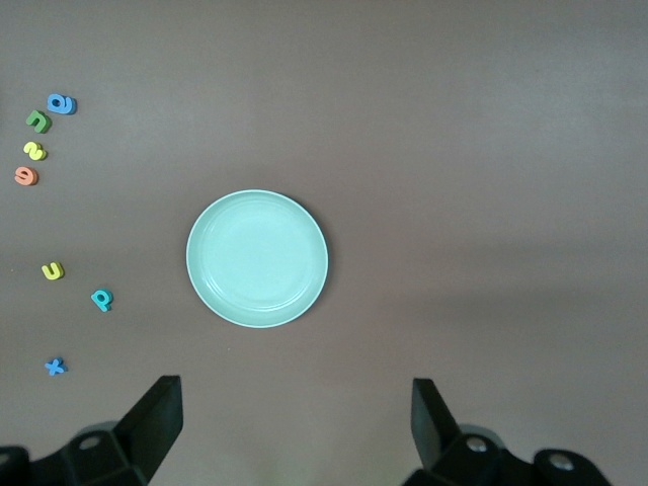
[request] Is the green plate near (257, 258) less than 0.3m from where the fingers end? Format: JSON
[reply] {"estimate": false}
